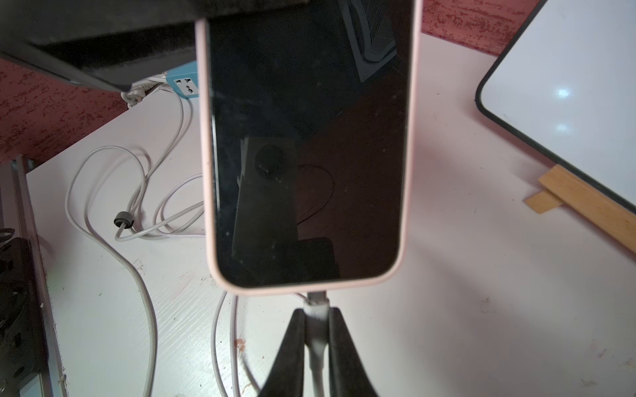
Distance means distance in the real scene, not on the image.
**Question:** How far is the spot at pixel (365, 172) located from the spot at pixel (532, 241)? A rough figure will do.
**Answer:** Around 27 cm

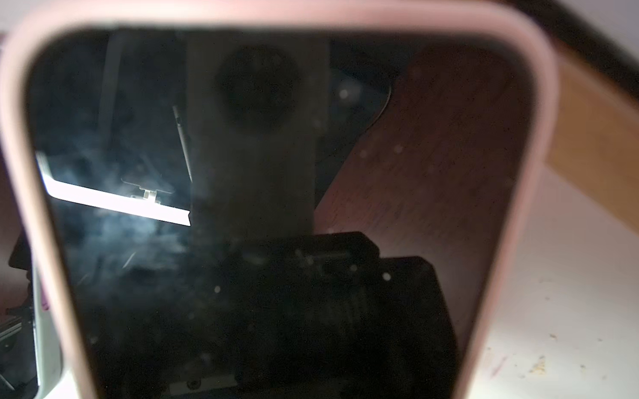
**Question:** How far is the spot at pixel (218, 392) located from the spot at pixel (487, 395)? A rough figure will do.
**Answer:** Around 14 cm

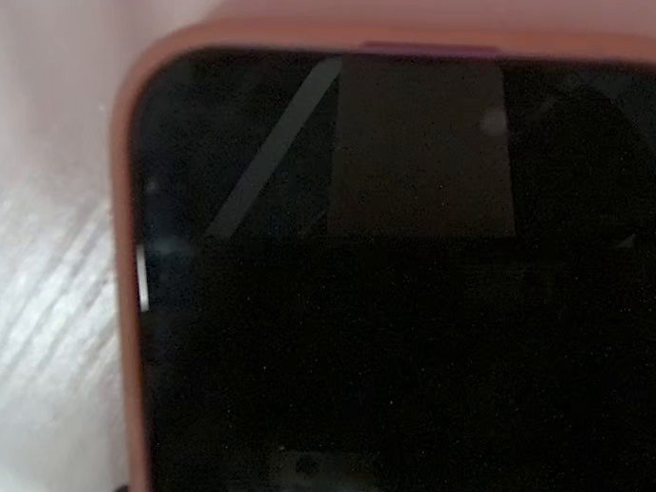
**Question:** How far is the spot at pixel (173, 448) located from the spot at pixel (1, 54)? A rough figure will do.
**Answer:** Around 5 cm

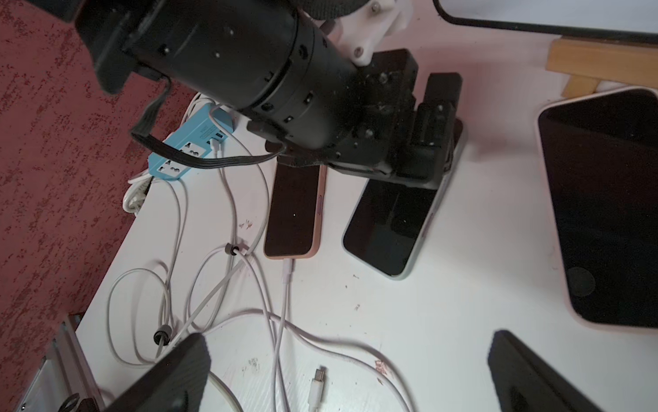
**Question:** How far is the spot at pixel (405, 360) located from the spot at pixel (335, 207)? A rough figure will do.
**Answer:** Around 15 cm

